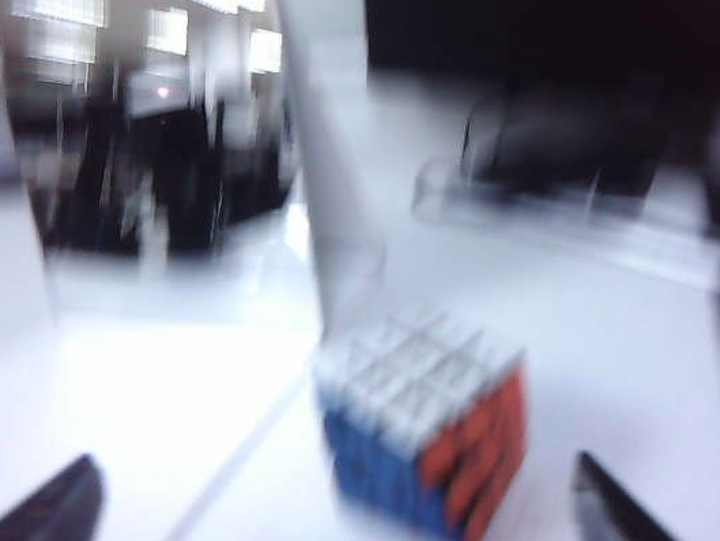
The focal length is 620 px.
Prompt: How far are the tips of the gripper jaws from the cube at 419,395 in cm? Round it.
Response: 12 cm.

